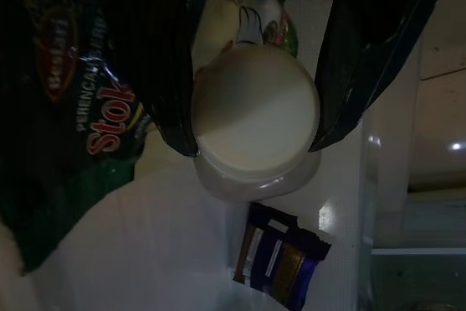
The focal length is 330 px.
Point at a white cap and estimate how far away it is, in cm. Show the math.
Position in the image: (255, 105)
Edge pixels: (255, 46), (255, 179)
Size in pixels = 179 - 46 = 133 px
Real size: about 3.6 cm
Distance from the camera = focal length * real size / size in pixels = 330 * 3.6 / 133 = 8.9 cm
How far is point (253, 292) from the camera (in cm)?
29.1
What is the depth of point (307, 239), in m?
0.242
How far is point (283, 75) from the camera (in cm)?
8.6
